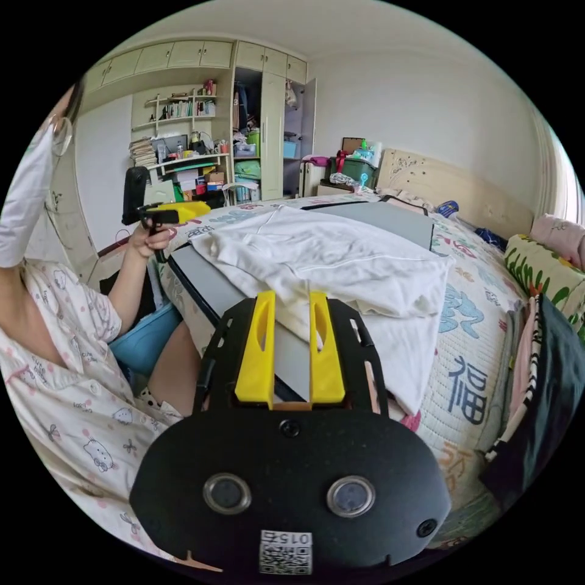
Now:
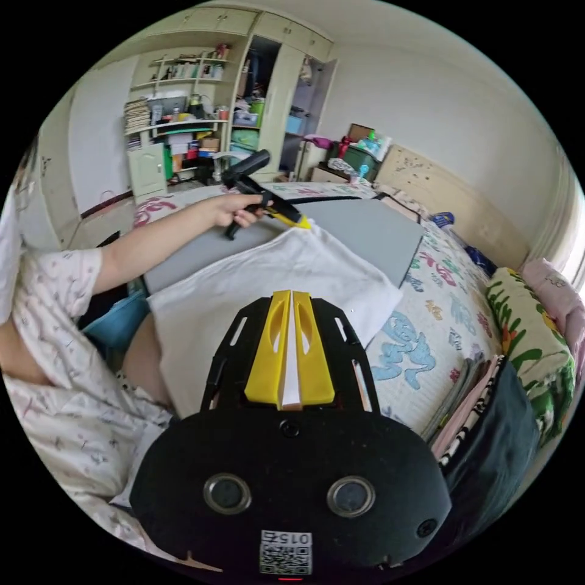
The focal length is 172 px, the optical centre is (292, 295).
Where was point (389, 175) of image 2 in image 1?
[388, 178]
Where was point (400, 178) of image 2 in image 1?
[399, 179]
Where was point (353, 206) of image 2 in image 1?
[362, 209]
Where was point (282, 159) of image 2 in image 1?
[285, 184]
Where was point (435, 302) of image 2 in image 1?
[463, 269]
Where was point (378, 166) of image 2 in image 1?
[376, 172]
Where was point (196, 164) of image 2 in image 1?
[206, 198]
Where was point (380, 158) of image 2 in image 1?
[376, 165]
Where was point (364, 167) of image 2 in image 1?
[364, 175]
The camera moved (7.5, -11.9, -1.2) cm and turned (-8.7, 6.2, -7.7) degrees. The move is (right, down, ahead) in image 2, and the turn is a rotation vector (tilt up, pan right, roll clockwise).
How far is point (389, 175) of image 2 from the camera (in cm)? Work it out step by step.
Match in image 1: (388, 178)
Lens distortion: too large to triangulate
Estimated depth ≈ 208.7 cm
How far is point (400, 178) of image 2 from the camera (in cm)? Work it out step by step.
Match in image 1: (399, 179)
Lens distortion: too large to triangulate
Estimated depth ≈ 200.1 cm
